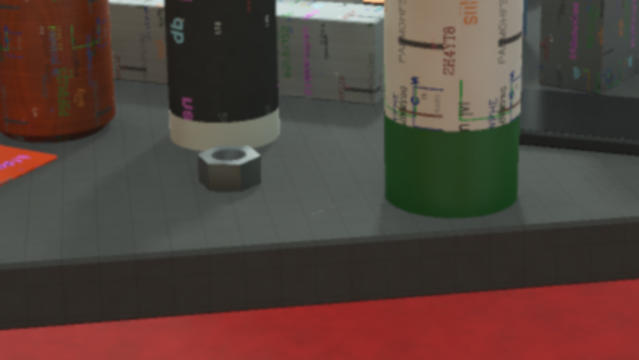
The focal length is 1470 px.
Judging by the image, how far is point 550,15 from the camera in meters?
0.81

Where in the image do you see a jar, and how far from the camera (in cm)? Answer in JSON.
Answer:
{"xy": [45, 11], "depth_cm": 71.4}

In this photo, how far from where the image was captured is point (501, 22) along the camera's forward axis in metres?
0.61

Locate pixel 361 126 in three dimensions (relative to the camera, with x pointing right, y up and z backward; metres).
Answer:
(0.022, 0.028, -0.761)

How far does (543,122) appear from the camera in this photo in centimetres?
73.7

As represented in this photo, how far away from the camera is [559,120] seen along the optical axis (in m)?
0.74

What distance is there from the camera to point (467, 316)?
2.09 meters

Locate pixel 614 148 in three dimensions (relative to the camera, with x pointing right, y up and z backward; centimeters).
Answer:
(14.3, 1.5, -71.2)

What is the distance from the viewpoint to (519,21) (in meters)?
0.63

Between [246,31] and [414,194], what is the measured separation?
129 millimetres

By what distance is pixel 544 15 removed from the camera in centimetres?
81.3

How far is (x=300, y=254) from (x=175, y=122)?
0.482 ft

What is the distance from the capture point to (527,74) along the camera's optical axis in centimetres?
84.7
